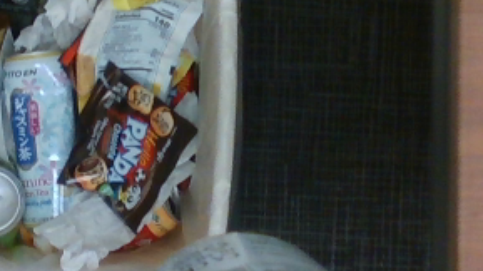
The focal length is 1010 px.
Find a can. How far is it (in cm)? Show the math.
Location: (39, 91)
Edges: (34, 52), (50, 218)
Span in the image = sqrt((50 - 34)^2 + (218 - 52)^2) = 167 px
True span ≈ 13.3 cm
Distance from the camera = focal length * true span / span in the image = 1010 * 13.3 / 167 = 80.4 cm
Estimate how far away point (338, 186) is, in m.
1.17
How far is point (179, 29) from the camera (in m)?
0.79
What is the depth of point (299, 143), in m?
1.17
